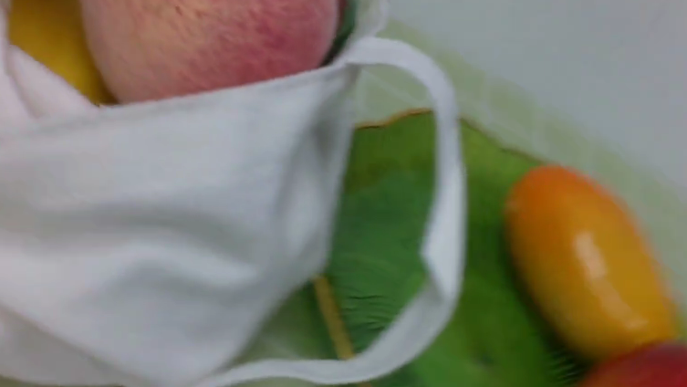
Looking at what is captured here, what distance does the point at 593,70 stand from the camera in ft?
2.013

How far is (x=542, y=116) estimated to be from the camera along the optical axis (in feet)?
2.027

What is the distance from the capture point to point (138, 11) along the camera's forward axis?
208mm

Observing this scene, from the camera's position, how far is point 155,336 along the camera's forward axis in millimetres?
219

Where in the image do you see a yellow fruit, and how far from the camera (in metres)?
[50, 35], 0.231 metres

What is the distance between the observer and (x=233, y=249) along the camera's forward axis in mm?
215

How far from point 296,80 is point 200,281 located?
0.058 m

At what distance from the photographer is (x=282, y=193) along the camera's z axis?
0.736 feet

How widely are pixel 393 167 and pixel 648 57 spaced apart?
286mm

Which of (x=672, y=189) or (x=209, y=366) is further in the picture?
(x=672, y=189)

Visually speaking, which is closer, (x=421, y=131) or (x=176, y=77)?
(x=176, y=77)

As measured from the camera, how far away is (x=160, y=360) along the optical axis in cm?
22.2

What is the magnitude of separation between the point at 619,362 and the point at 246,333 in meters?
0.187

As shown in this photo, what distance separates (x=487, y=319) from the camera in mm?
407

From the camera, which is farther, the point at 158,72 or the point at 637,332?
the point at 637,332

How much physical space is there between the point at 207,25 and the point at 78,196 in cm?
5.2

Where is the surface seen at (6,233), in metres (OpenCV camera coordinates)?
(-0.082, 0.010, 0.202)

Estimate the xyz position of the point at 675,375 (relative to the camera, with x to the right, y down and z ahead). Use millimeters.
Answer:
(135, 74, 334)
